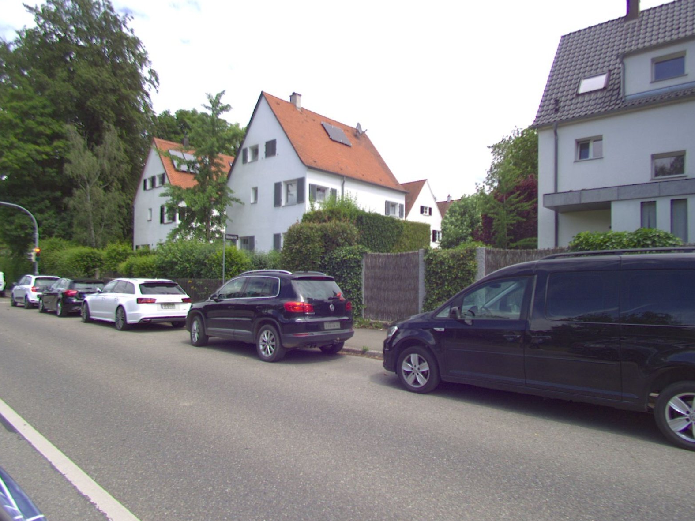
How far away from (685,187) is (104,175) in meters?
36.4

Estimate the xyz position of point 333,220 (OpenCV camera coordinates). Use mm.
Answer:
(-424, -1204, 13769)

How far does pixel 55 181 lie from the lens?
113 ft

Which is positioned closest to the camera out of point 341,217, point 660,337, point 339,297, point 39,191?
point 660,337

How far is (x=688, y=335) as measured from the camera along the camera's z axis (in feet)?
13.3

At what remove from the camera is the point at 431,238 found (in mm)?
18346

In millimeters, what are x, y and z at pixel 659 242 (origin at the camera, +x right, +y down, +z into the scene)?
(5496, -313, 7748)

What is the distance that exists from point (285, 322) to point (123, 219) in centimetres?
3614

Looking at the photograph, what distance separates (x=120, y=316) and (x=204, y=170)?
599 inches

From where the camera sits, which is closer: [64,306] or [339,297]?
[339,297]

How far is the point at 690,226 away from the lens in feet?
40.1

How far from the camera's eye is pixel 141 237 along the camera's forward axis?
36456 mm

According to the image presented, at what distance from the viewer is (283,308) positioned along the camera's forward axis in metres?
7.82

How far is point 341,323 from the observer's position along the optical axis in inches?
324

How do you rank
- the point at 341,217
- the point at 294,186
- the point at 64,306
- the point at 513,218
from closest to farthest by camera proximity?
the point at 341,217, the point at 64,306, the point at 513,218, the point at 294,186

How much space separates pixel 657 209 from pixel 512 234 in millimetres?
11726

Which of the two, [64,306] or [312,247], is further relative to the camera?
[64,306]

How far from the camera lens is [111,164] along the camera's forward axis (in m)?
34.7

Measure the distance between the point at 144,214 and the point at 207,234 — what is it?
522 inches

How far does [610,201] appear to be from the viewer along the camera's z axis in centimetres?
1524

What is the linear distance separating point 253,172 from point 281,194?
10.0 feet

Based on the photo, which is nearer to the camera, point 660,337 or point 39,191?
point 660,337

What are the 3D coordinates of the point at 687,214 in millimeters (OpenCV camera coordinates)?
(9663, -1278, 12487)
